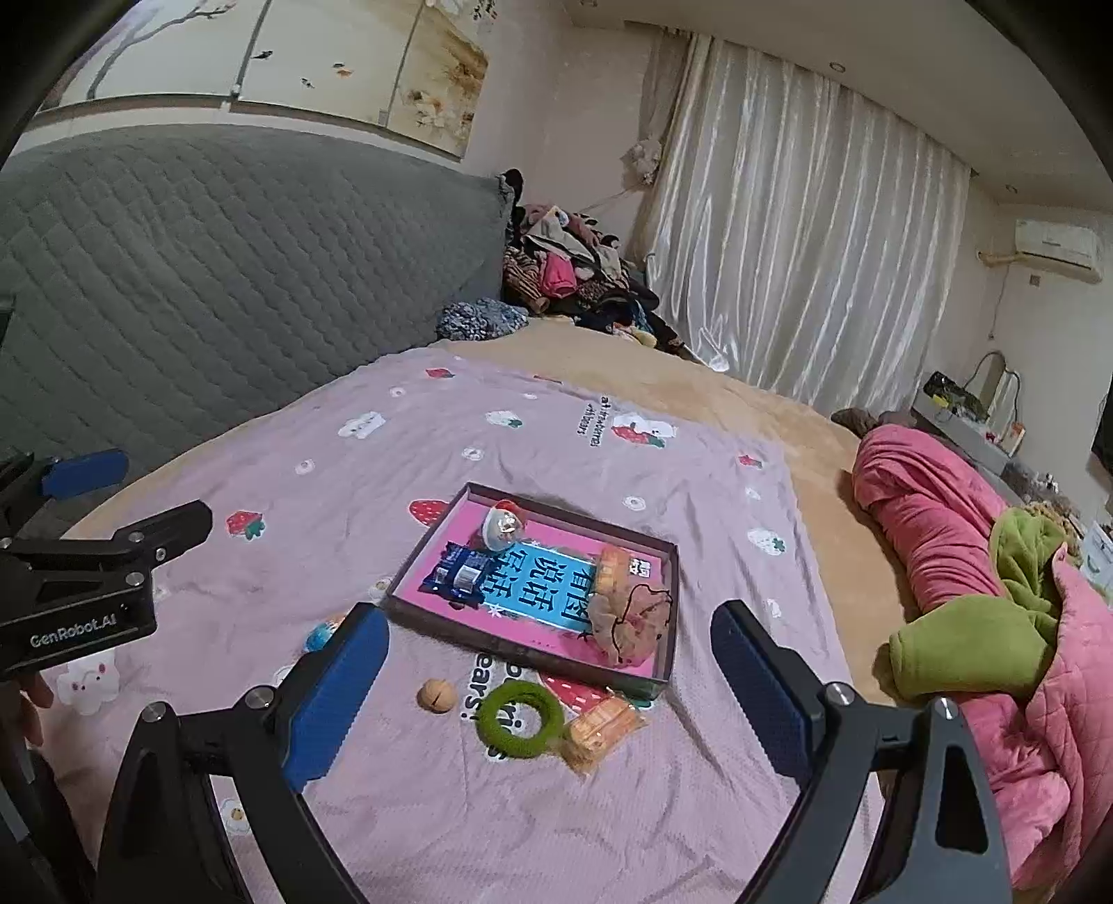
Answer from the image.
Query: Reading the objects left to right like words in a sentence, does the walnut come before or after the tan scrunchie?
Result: before
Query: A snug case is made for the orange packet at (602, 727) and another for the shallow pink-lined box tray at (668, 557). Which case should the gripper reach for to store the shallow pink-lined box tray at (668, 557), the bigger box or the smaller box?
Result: the bigger box
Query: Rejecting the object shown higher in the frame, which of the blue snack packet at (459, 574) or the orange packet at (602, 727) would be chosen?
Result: the orange packet
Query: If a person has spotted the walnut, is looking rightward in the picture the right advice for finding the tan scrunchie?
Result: yes
